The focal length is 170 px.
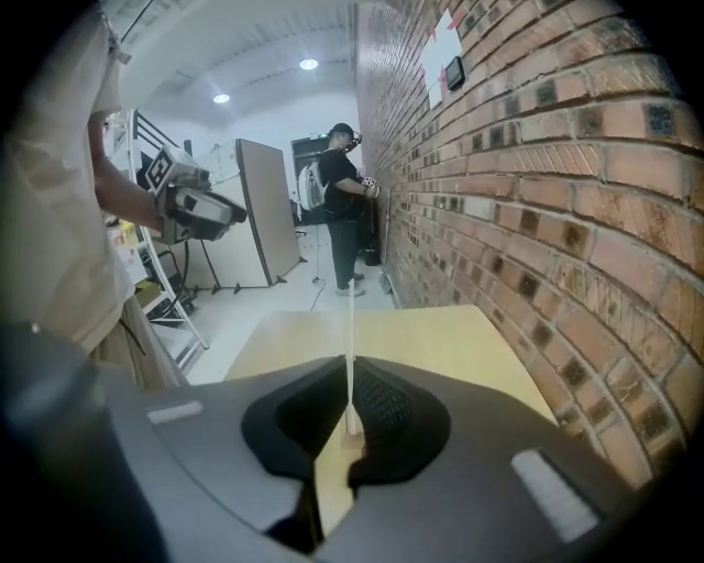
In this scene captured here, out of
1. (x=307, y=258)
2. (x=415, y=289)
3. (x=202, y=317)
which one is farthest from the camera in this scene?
(x=307, y=258)

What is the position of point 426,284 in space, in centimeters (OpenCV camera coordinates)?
(36.7, 4.4, 79.8)

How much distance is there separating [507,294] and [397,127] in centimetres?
121.2

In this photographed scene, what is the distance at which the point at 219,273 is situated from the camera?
1.921 m

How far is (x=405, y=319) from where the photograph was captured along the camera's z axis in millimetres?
396

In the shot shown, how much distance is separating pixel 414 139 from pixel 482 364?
992mm

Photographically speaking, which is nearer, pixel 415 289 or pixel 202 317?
pixel 415 289

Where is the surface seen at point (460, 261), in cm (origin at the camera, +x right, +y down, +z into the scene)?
(35.2, -4.8, 49.3)

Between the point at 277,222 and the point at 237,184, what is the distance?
0.743 meters

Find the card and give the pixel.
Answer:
(352, 324)

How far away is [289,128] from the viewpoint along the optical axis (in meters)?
3.998

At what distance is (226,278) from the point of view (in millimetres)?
1960

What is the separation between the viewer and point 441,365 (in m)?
0.275

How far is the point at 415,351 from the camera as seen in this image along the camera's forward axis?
1.026 ft

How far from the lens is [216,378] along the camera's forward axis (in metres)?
0.890

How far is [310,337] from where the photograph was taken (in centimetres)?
36.4

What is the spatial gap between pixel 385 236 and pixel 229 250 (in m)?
1.896

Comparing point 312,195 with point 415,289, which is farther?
point 312,195
